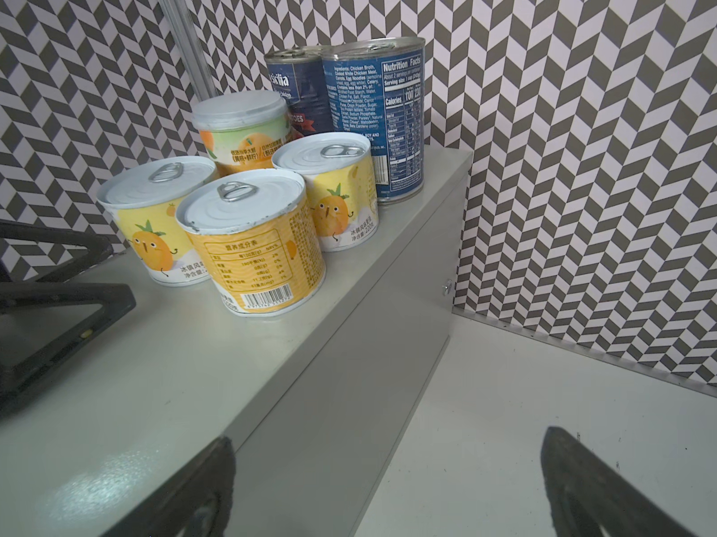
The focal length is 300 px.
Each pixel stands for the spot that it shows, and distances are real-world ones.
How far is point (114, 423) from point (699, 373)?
76.9 cm

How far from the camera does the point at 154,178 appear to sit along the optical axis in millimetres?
234

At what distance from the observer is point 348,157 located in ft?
0.73

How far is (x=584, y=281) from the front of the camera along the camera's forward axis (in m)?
0.49

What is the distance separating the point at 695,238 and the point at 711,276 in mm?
64

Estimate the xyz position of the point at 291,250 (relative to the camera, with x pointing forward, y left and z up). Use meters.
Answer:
(0.183, 0.039, 0.009)

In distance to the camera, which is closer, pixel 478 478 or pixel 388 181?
pixel 388 181

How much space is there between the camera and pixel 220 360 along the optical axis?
177 mm

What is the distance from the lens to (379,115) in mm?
243

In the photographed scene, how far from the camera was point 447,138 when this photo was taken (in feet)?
1.62

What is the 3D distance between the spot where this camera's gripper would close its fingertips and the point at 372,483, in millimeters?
363

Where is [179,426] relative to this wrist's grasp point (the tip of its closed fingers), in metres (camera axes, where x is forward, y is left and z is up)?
(0.059, 0.094, -0.018)

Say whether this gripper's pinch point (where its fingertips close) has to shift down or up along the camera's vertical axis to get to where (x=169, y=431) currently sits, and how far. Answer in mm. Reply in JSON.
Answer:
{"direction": "down", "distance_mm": 20}

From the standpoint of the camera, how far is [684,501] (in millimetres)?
344

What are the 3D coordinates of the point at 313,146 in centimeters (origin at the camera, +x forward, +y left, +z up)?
(25.0, 3.4, 9.2)

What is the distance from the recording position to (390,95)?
0.775 ft

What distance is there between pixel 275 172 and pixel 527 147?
0.39 m

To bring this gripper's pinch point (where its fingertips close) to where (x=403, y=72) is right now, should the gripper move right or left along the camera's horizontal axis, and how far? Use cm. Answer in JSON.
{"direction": "right", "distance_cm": 2.9}

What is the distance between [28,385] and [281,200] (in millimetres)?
160

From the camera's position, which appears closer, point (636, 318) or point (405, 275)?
point (405, 275)

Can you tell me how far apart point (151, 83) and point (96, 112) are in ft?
0.39

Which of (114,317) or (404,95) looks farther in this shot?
(404,95)

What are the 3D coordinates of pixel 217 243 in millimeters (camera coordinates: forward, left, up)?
(167, 74, 11)

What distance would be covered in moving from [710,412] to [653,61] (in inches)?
19.66

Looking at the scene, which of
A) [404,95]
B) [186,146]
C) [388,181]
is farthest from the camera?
[186,146]

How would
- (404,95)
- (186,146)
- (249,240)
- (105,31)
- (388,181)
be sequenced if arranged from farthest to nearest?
1. (186,146)
2. (105,31)
3. (388,181)
4. (404,95)
5. (249,240)

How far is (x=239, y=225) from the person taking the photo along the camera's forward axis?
0.527 feet
